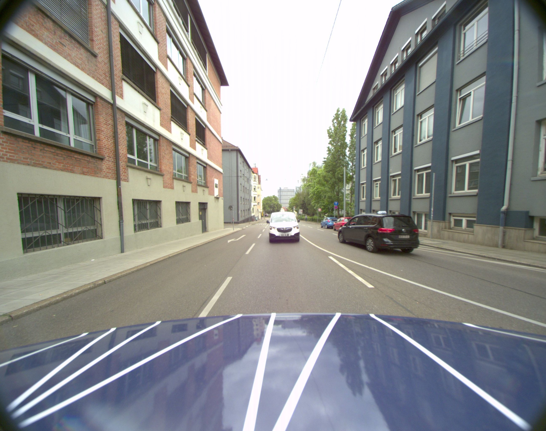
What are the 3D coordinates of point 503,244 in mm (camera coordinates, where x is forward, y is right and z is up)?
(8609, 10309, -1186)

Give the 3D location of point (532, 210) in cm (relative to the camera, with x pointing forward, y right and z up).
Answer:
(779, 1050, 29)

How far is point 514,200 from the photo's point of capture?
27.4 feet

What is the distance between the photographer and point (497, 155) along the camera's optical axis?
29.1ft

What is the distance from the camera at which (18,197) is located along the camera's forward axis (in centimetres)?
485

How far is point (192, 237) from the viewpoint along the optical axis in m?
15.0

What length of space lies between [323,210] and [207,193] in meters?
28.8

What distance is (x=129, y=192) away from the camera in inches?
338

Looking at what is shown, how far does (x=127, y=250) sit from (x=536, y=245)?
661 inches

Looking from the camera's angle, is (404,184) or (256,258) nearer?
(256,258)

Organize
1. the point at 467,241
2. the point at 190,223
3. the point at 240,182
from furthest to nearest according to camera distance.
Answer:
the point at 240,182 → the point at 190,223 → the point at 467,241

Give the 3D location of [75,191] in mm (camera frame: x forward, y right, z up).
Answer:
(6273, -6484, 848)

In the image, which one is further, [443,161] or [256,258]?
[443,161]

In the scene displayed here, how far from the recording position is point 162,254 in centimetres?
858

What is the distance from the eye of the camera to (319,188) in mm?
41912

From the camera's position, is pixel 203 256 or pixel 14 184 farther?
pixel 203 256

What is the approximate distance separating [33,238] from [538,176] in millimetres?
17733

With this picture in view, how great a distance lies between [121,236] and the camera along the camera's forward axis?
8.06m

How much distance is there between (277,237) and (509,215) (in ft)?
34.3

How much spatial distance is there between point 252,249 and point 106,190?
255 inches

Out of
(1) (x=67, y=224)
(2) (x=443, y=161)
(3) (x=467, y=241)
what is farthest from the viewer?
(2) (x=443, y=161)

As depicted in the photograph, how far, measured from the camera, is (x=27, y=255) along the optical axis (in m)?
5.22

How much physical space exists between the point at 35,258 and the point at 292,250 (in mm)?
8377
